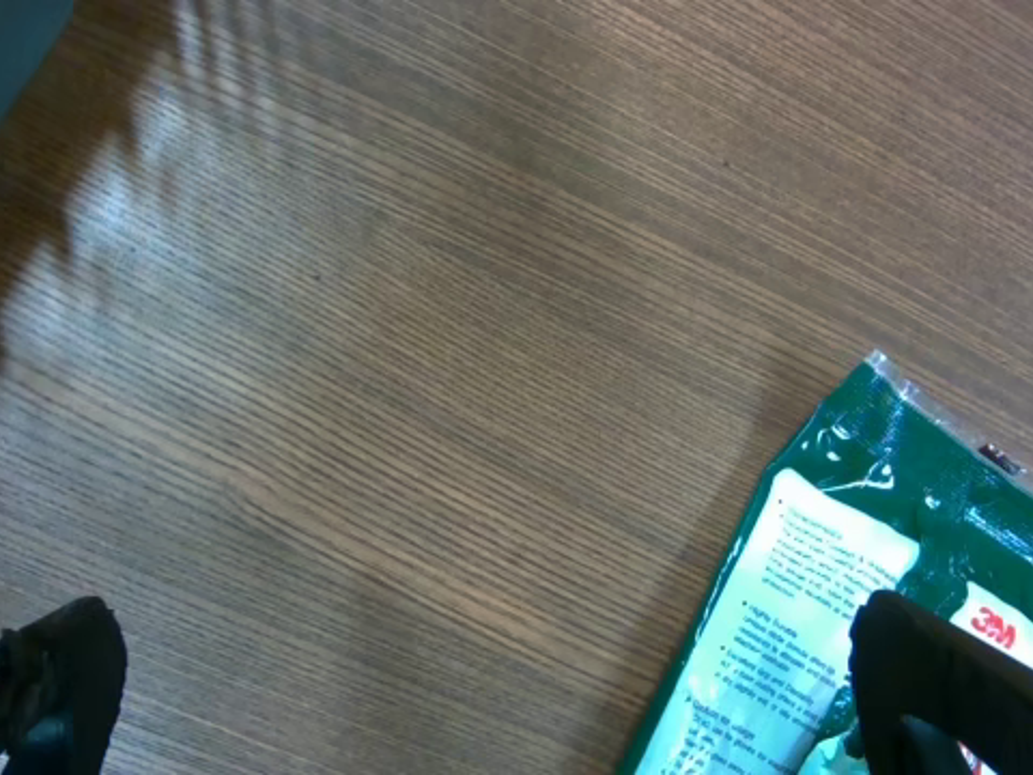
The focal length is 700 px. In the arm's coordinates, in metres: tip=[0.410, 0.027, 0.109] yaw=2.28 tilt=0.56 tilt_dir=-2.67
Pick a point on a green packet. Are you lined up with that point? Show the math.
Green packet: pixel (896, 506)
Where the gripper would land: (427, 532)
Error right in the picture: about 0.153 m
Error up in the picture: about 0.007 m
Picture right, in the arm's axes = (cos(yaw), sin(yaw)) = (cos(2.28), sin(2.28)) = (-0.651, 0.759)
Picture up, in the arm's axes = (-sin(yaw), cos(yaw)) = (-0.759, -0.651)
Move = error right * picture right + error up * picture up = 0.153 * (-0.651, 0.759) + 0.007 * (-0.759, -0.651) = (-0.105, 0.112) m
New position = tip + move = (0.410, 0.027) + (-0.105, 0.112) = (0.305, 0.139) m
Distance to move = sqrt((-0.105)^2 + 0.112^2) = 0.154 m
Lined up (within 0.02 m)? 0.154 >= 0.02, so no
